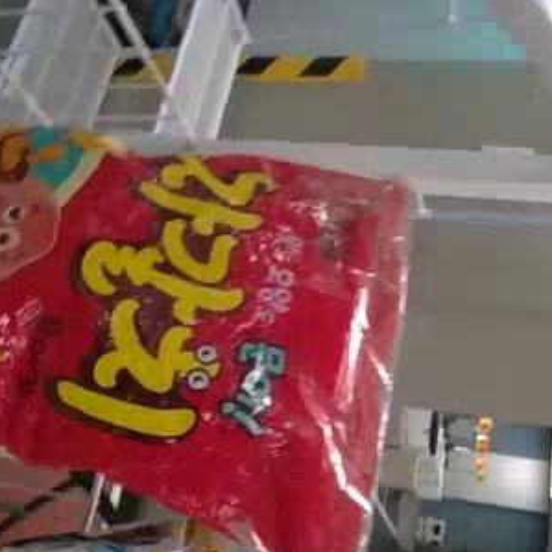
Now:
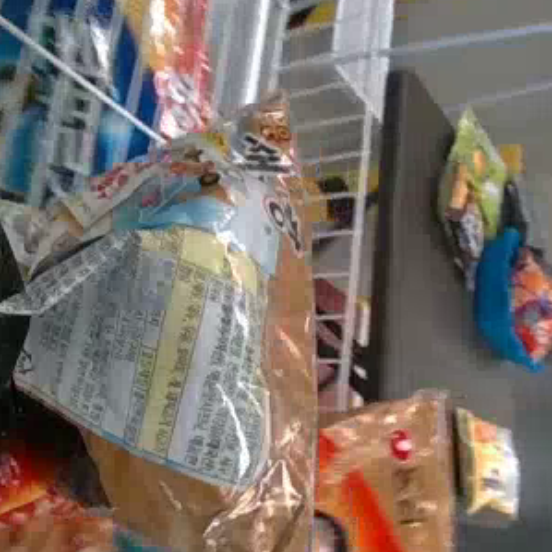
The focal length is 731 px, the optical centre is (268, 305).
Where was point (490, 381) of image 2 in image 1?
hidden
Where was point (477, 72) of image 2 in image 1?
hidden
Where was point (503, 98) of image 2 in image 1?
hidden
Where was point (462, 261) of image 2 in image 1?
hidden
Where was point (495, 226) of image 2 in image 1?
hidden
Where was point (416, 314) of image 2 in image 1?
hidden
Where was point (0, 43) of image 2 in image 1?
out of view
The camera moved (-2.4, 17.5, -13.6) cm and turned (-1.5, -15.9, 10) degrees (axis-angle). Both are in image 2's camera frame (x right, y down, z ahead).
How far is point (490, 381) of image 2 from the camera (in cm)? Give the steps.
Same point in image 1: hidden, so can't triangulate
Estimated depth ≈ 152.5 cm
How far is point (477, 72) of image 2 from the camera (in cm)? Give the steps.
Same point in image 1: hidden, so can't triangulate
Estimated depth ≈ 179.7 cm
